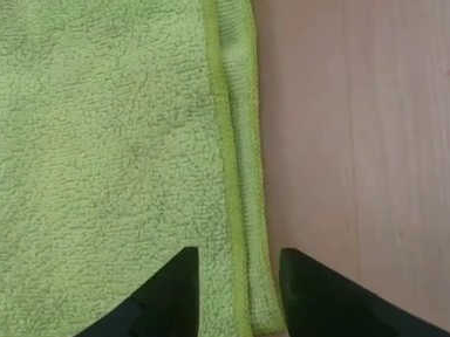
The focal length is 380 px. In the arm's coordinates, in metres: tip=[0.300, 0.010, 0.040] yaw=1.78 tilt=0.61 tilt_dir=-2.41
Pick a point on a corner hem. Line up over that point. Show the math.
Corner hem: at (245, 332)
Where the gripper would land: (269, 274)
Error right in the picture ≈ -0.010 m
Error up in the picture ≈ -0.023 m
Picture right, in the arm's axes = (cos(yaw), sin(yaw)) = (cos(1.78), sin(1.78)) = (-0.208, 0.978)
Picture up, in the arm's axes = (-sin(yaw), cos(yaw)) = (-0.978, -0.208)
Move = error right × picture right + error up × picture up = -0.010 × (-0.208, 0.978) + (-0.023) × (-0.978, -0.208) = (0.025, -0.005) m
Target = tip + move = (0.300, 0.010) + (0.025, -0.005) = (0.325, 0.005) m
Distance to move = √(0.025² + (-0.005)²) = 0.025 m
Lined up before moving (within 0.02 m)? 0.025 ≥ 0.02, so no
